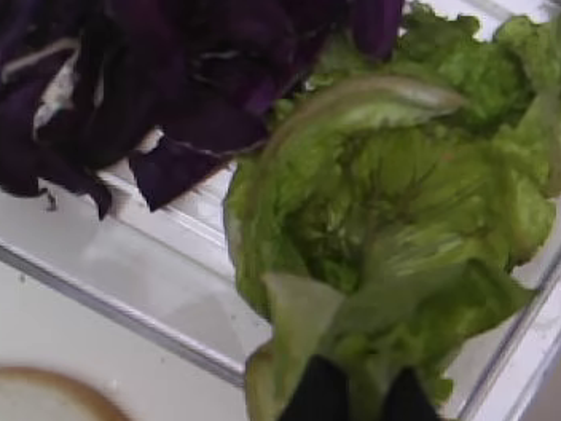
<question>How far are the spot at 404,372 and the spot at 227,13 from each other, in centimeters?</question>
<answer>Roughly 12.1 centimeters.</answer>
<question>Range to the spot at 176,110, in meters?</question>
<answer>Roughly 0.227 meters.</answer>
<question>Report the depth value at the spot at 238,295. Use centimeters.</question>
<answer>Roughly 25.1 centimeters.</answer>
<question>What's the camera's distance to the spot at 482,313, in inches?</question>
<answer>Roughly 5.1 inches.</answer>
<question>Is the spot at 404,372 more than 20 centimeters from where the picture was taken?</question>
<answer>No.</answer>
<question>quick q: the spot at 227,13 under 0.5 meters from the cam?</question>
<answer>Yes.</answer>
